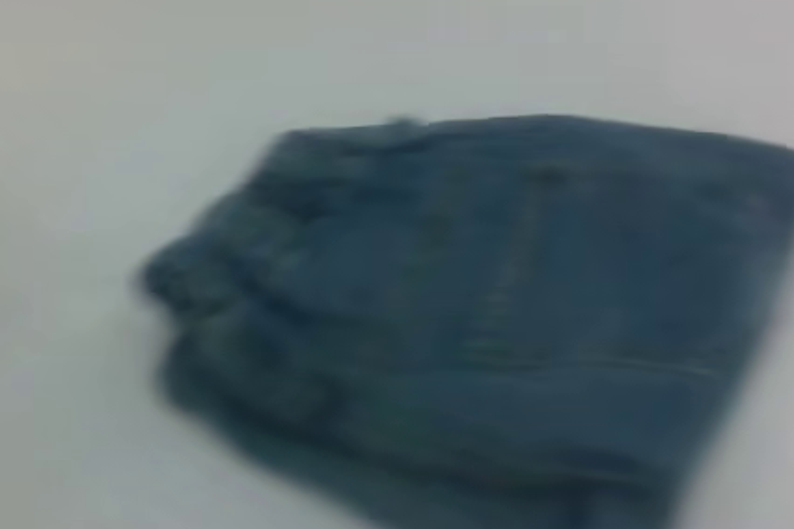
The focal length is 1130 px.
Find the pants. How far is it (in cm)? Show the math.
Position in the image: (496, 336)
Endpoints: (247, 180), (730, 406)
Span in pixels = sqrt((730 - 247)^2 + (406 - 180)^2) = 533 px
Real span: about 25.6 cm
Depth = focal length * real span / span in pixels = 1130 * 25.6 / 533 = 54.3 cm
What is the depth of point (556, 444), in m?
0.465
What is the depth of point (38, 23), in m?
0.708
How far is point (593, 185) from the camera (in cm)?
55.2
